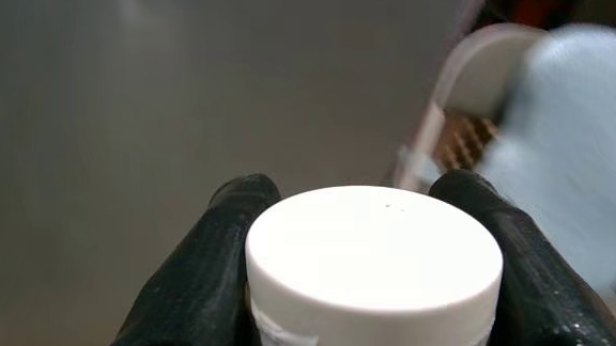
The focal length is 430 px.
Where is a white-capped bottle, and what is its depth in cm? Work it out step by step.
Pixel: (375, 283)
Opposite edges: (253, 313), (498, 295)
Apparent size = √((498 - 253)² + (313 - 295)²) = 246 px
Physical size ≈ 3.4 cm
Distance = focal length · physical size / apparent size = 430 · 3.4 / 246 = 5.9 cm
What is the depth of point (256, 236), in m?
0.07
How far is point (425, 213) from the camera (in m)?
0.07
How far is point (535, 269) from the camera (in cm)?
6.2
